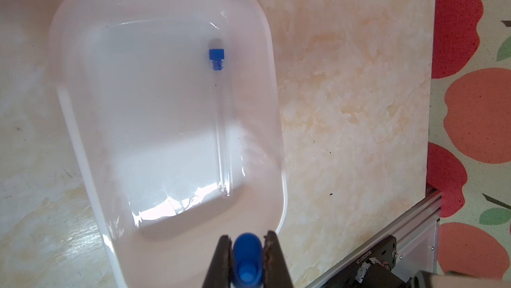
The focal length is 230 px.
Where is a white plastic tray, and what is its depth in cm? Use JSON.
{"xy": [135, 27], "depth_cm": 21.2}
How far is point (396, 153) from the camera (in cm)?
46.0
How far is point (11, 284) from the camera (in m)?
0.195
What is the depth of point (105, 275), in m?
0.230
